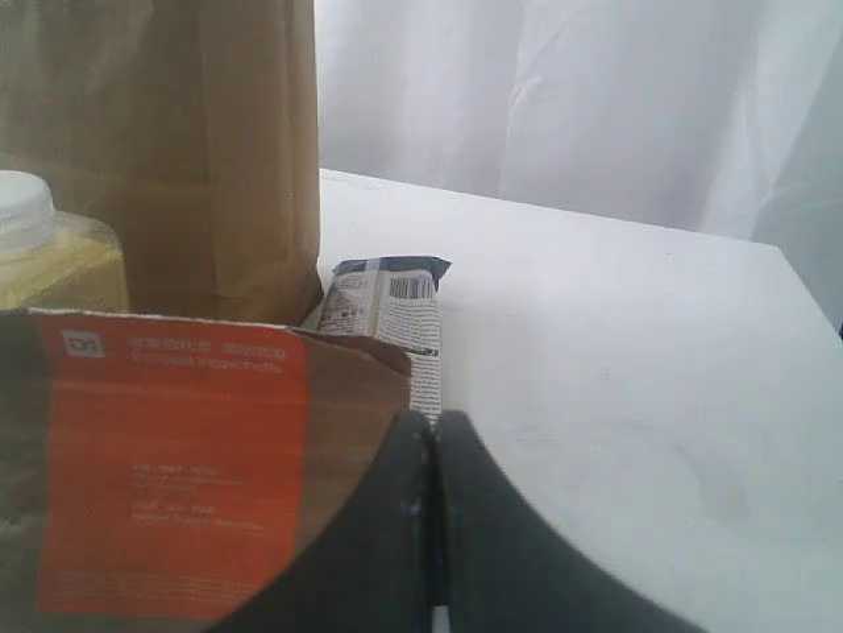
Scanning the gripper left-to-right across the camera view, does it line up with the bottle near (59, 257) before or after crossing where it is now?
before

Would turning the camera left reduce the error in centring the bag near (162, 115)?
yes

